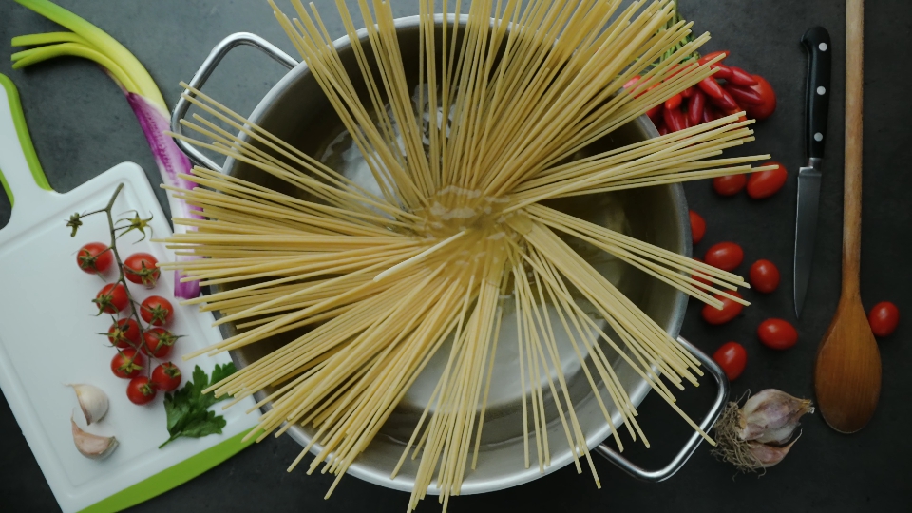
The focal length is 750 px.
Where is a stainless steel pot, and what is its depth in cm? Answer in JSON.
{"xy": [503, 415], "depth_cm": 46.8}
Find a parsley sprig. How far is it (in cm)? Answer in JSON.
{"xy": [196, 406], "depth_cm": 53.7}
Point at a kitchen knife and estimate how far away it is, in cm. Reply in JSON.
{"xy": [814, 155], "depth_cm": 52.7}
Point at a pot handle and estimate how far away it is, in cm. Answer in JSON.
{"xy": [693, 439], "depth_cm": 44.3}
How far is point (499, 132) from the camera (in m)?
0.398
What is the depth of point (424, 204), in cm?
42.3
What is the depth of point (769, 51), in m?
0.541
